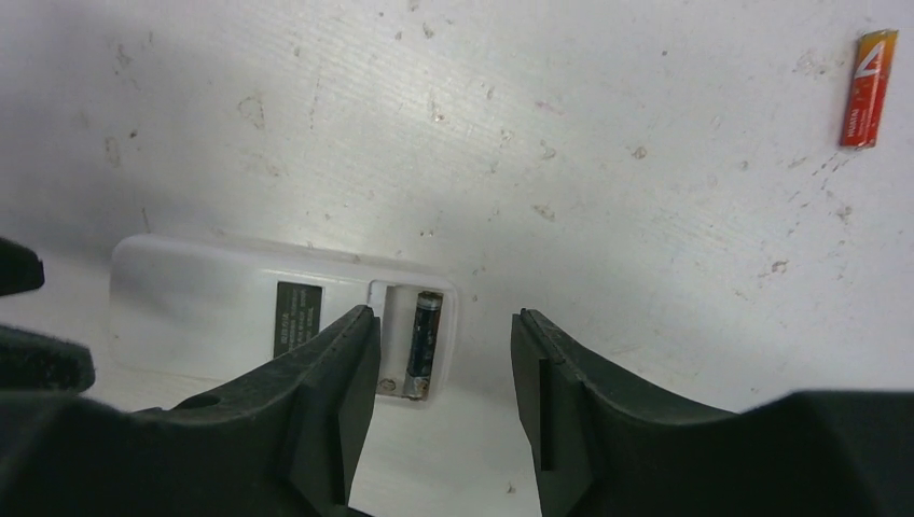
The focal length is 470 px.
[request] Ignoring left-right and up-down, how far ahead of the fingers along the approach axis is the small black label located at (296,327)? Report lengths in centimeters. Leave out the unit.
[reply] 1.3
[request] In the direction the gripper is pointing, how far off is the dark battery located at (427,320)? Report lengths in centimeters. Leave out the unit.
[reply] 1.5
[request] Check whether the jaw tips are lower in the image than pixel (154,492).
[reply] no
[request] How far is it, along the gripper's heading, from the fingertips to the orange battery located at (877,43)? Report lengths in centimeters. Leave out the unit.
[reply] 9.2
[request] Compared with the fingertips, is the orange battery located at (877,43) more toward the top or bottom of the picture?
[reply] top
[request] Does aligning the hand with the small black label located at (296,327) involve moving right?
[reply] no
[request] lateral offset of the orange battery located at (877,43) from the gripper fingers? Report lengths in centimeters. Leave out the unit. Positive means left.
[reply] -16.3
